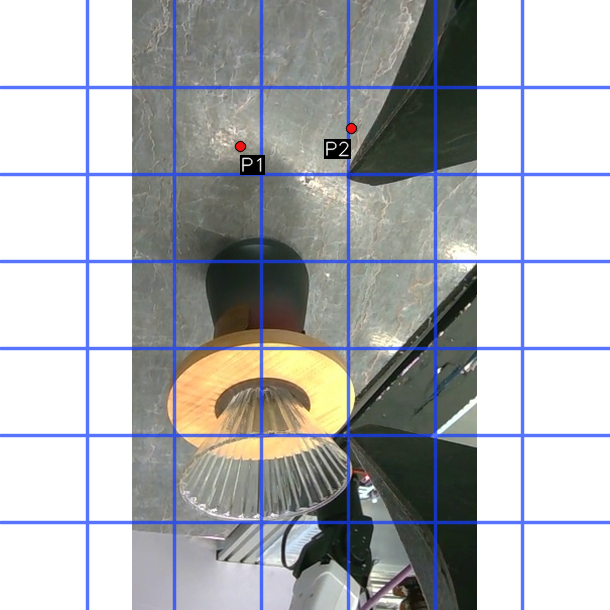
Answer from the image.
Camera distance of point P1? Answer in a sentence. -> The camera is 31.7 cm from point P1.
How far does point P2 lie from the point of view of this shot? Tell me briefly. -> Roughly 31.7 cm from the viewpoint.
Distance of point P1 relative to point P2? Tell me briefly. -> roughly 8.2 cm
